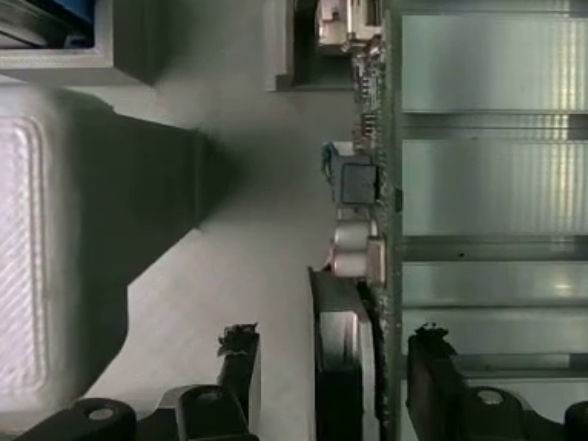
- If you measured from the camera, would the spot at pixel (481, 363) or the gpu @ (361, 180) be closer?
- The gpu @ (361, 180)
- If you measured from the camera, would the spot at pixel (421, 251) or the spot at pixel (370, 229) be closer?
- The spot at pixel (370, 229)
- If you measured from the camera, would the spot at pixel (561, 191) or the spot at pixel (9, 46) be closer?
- The spot at pixel (9, 46)
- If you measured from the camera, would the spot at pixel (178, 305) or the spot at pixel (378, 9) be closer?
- The spot at pixel (378, 9)
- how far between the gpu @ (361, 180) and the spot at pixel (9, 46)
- 9.3cm
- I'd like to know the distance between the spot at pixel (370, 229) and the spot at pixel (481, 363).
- 10.6cm
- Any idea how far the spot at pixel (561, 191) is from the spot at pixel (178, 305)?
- 12.7cm
